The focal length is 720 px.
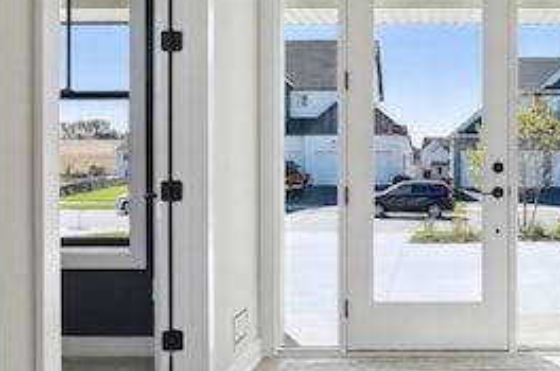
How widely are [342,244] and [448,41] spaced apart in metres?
1.28

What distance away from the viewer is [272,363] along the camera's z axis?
156 inches

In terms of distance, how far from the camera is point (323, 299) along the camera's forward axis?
4.22 meters

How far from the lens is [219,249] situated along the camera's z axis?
11.1ft

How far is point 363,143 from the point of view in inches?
158

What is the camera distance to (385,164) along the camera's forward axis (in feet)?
13.1

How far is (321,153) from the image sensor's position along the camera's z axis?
412cm

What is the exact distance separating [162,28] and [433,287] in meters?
1.98

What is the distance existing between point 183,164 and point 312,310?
1.49 meters

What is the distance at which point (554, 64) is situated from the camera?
381 cm

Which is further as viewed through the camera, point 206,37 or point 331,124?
point 331,124

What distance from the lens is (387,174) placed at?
4.00 meters

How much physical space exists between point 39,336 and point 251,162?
2.13 m

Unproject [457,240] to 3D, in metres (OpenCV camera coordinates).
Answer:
(0.98, 0.31, 3.91)

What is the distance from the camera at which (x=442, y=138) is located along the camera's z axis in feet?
12.9

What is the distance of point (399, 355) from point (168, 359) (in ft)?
4.44

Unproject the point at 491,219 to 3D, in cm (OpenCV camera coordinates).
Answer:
(117, 19, 387)

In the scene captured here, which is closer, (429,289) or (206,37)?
(206,37)

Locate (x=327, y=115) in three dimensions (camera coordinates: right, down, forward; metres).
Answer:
(0.28, -0.40, 4.09)

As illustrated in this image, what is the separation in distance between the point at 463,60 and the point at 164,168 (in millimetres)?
1743

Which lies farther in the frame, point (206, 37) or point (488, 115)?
point (488, 115)
